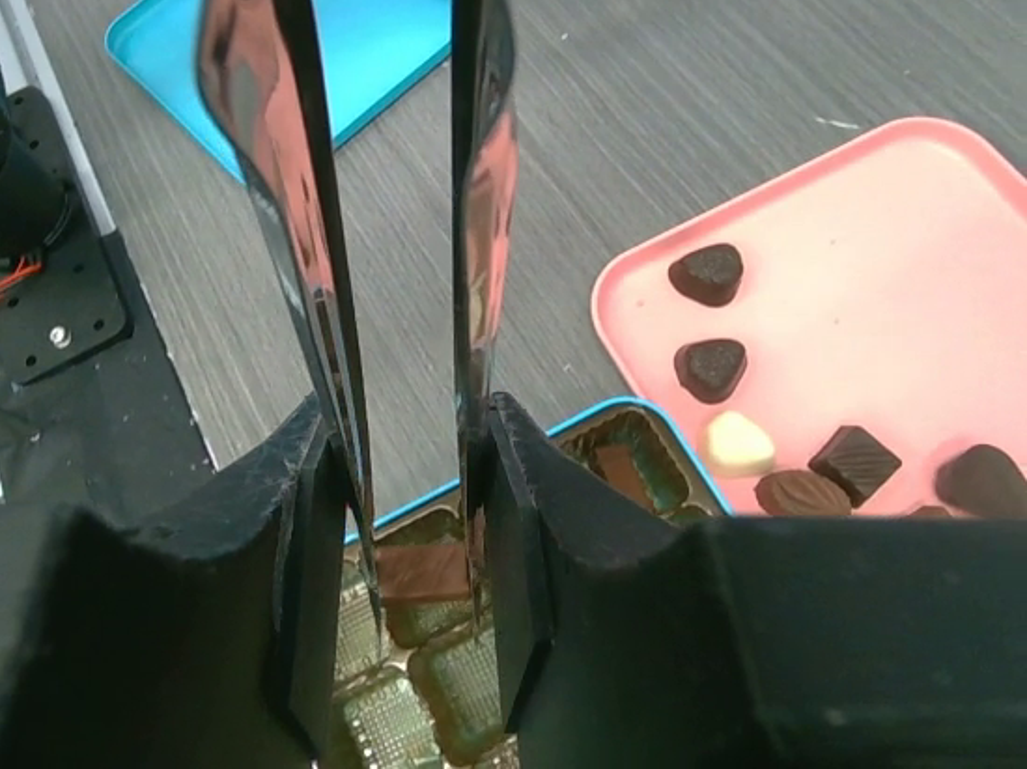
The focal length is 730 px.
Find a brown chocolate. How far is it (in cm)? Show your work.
Pixel: (788, 493)
Endpoints: (755, 493), (844, 493)
Size in pixels = 844 - 755 = 89 px
True size ≈ 3.5 cm
Depth = focal length × true size / size in pixels = 730 × 3.5 / 89 = 28.7 cm
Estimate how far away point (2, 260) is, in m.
0.402
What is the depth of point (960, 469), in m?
0.303
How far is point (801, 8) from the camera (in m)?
0.422
